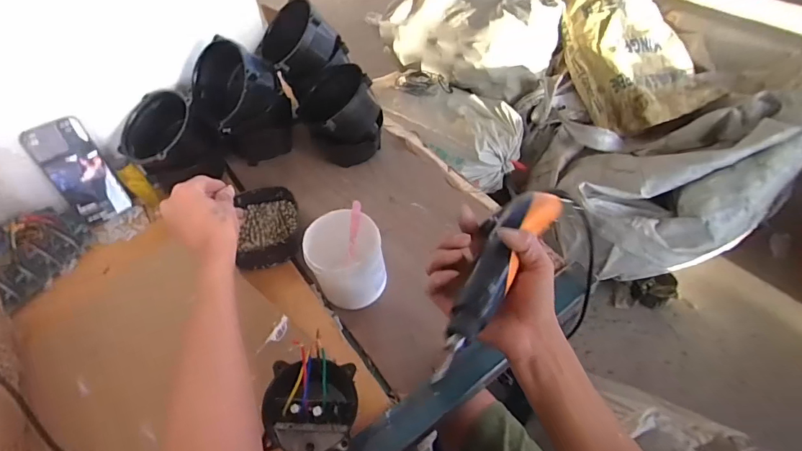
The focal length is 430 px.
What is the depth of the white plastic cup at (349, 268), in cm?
57.8
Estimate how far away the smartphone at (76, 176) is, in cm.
67.9
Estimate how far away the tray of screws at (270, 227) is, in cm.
65.4
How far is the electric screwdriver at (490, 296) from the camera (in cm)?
41.0
